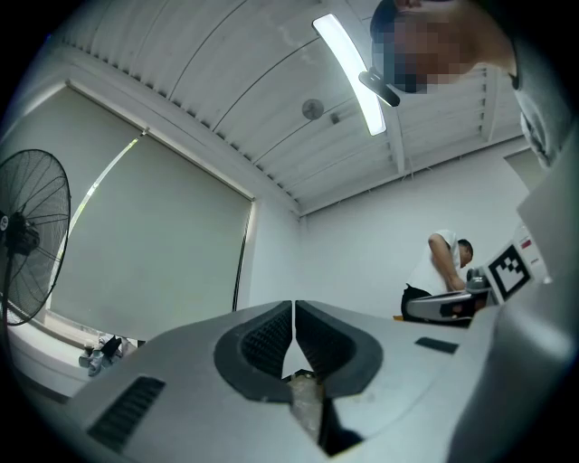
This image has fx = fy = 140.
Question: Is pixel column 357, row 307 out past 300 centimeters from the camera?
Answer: No.

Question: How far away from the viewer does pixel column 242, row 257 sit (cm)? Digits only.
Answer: 170.9

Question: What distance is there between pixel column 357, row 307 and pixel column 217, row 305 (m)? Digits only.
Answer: 1.746

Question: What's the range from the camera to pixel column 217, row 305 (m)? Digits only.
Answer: 1.274

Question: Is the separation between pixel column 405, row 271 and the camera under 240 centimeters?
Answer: Yes.

